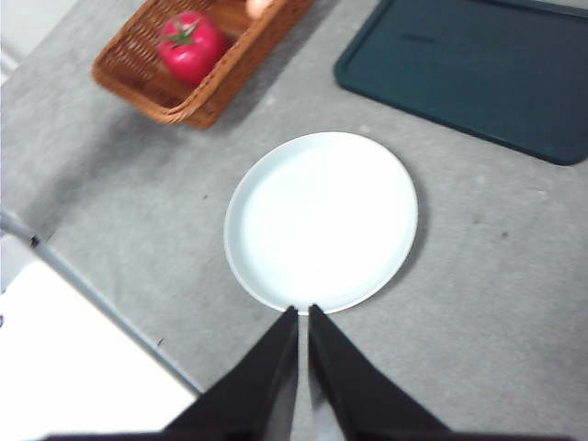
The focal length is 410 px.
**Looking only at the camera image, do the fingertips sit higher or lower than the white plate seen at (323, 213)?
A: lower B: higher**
A

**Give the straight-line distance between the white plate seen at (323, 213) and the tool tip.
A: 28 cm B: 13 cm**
A

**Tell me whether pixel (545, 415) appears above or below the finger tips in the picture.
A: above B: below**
B

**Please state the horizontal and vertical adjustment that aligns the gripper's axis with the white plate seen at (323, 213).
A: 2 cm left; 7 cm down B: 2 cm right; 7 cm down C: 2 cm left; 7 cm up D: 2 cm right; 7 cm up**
B

